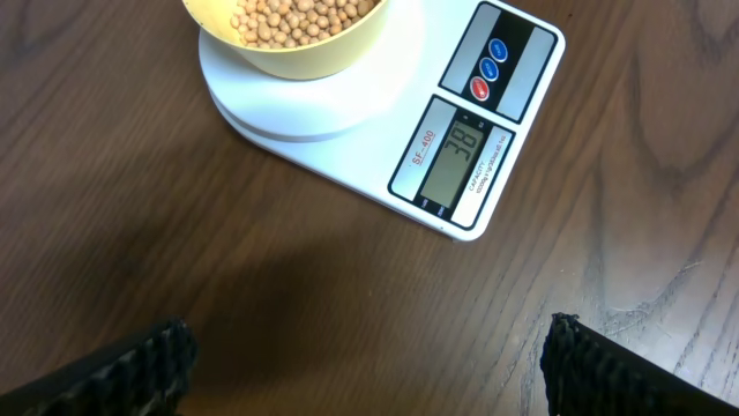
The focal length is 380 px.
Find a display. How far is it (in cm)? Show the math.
Location: (463, 142)
Edges: (435, 201), (470, 128)
Size in the image = sqrt((470 - 435)^2 + (201 - 128)^2) = 81 px
Real size: about 5.0 cm
Depth = focal length * real size / size in the image = 380 * 5.0 / 81 = 23.5 cm
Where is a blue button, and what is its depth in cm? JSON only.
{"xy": [499, 51], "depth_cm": 23.4}
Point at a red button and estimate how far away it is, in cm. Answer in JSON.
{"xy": [478, 86], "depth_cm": 23.0}
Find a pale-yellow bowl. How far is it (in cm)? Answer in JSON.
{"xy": [319, 59], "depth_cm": 18.8}
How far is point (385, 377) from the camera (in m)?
0.216
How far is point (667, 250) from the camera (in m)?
0.216
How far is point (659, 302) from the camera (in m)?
0.211
